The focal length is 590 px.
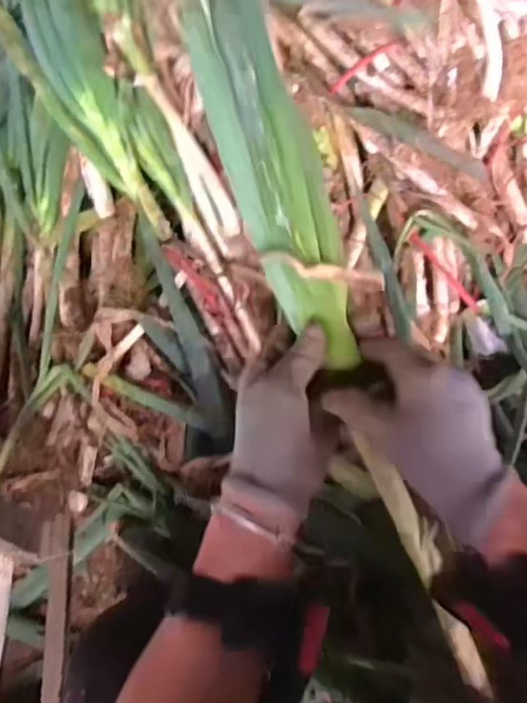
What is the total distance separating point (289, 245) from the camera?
0.399 m

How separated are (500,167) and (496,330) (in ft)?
0.842

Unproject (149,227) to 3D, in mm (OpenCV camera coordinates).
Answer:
(-149, -170, 796)

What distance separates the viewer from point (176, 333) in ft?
2.634

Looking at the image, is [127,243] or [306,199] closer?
[306,199]

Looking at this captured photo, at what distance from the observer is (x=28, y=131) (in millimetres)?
866

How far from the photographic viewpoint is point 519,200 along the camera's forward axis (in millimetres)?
836

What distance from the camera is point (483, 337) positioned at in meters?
0.814

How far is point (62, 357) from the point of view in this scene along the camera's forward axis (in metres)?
0.801

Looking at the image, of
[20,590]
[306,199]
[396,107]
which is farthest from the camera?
[20,590]

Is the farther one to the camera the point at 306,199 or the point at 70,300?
the point at 70,300

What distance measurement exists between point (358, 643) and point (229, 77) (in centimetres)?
58.1

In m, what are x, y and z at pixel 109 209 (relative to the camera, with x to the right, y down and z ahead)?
(-0.204, -0.196, 0.806)

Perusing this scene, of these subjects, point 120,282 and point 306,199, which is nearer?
point 306,199

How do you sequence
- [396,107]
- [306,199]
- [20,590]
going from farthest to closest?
[20,590]
[396,107]
[306,199]

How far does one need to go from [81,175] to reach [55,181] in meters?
0.046

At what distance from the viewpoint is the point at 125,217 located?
0.805 m

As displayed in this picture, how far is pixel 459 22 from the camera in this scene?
667 millimetres

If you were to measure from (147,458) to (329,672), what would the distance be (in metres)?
0.349

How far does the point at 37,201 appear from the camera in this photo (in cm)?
86.1

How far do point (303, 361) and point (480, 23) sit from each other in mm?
550

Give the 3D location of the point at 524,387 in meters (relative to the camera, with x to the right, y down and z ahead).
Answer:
(0.356, 0.047, 0.770)

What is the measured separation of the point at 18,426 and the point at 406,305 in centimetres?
53.8
